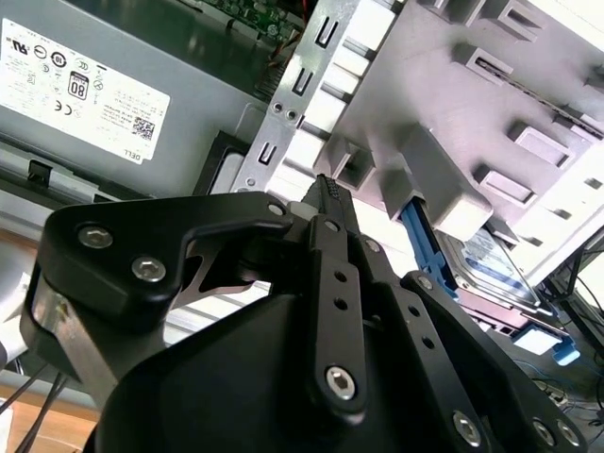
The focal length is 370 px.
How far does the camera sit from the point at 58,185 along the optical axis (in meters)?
0.196

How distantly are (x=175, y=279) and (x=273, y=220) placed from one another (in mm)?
39

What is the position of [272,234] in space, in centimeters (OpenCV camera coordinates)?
(-0.8, 0.3, 10.8)

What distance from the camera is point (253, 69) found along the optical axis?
29.7 cm

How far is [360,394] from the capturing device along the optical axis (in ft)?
0.207

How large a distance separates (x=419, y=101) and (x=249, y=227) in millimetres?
271

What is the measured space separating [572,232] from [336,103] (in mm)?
290

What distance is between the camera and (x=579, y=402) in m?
1.793

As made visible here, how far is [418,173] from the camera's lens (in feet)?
0.956

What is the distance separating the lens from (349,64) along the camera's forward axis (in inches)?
12.33

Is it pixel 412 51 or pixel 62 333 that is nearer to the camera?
pixel 62 333

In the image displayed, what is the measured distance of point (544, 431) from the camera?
0.246 feet

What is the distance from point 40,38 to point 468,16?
256mm

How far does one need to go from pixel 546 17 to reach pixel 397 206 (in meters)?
0.183

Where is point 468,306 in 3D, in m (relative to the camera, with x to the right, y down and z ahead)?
(0.112, 0.055, 0.248)

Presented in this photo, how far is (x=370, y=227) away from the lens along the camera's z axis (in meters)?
0.399

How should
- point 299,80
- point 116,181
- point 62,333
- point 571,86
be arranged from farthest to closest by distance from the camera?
point 571,86
point 116,181
point 299,80
point 62,333

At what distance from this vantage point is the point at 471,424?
6.6 cm

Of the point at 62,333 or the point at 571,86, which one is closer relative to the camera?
the point at 62,333

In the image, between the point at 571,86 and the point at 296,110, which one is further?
the point at 571,86

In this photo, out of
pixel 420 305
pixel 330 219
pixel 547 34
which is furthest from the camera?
pixel 547 34

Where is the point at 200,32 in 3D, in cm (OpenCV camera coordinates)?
(-7.8, -14.8, 28.6)

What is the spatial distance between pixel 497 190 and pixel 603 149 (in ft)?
0.342
